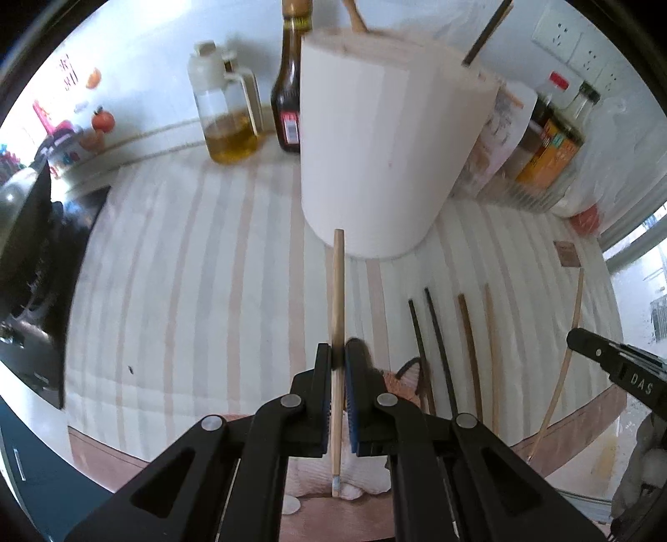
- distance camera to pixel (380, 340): 24.8 centimeters
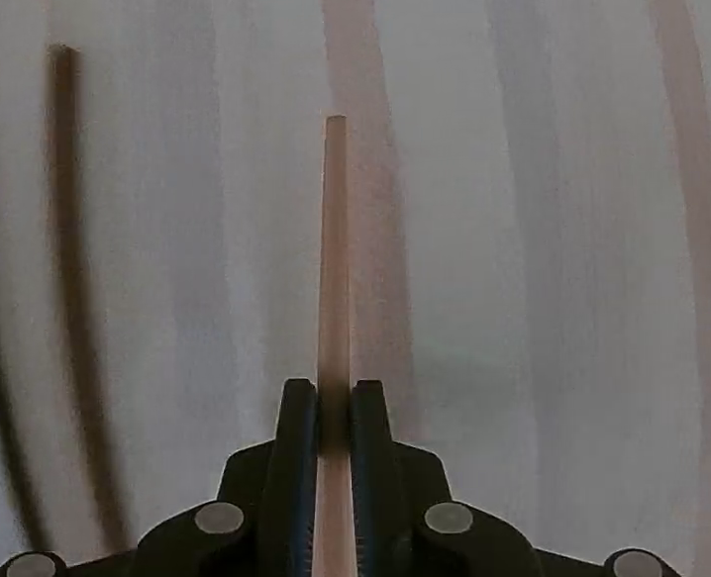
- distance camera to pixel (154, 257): 14.8 centimeters
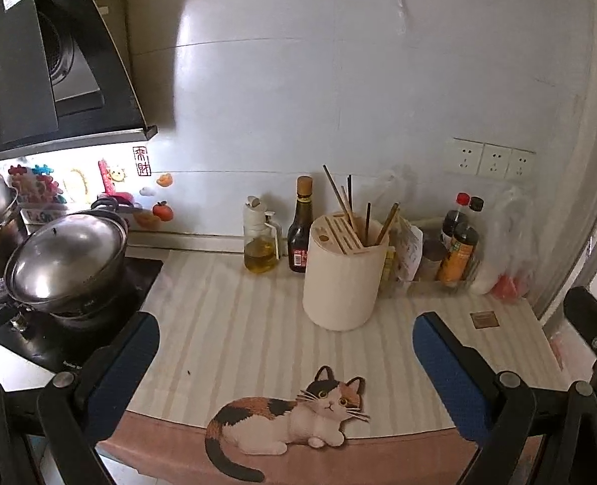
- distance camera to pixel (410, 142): 61.3 centimeters
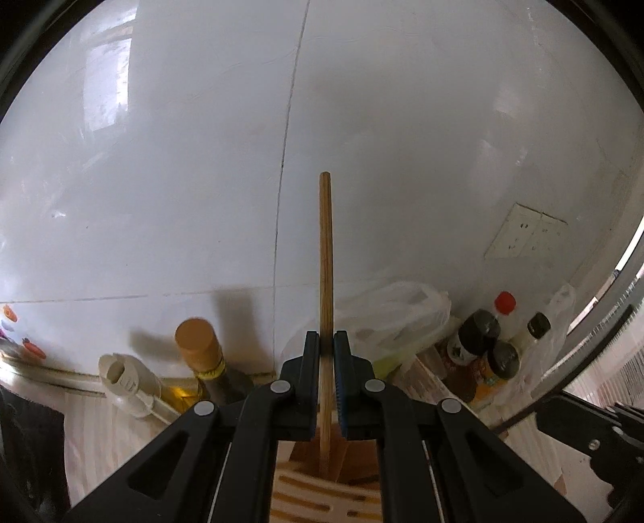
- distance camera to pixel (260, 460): 4.1 centimeters
